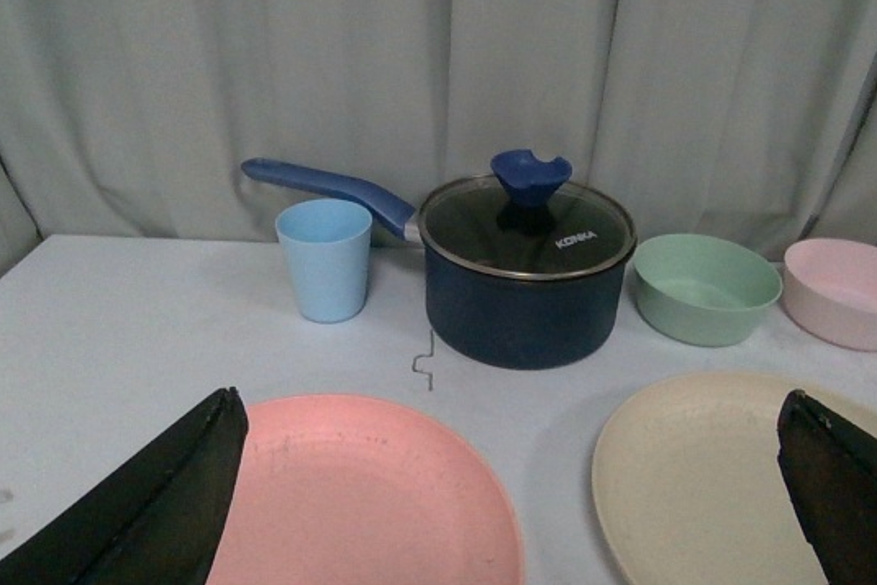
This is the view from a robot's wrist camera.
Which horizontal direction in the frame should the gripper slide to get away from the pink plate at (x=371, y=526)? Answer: right
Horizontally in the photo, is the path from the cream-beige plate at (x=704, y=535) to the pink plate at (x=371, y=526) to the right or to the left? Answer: left
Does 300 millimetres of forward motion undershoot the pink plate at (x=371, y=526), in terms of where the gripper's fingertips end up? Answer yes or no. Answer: no
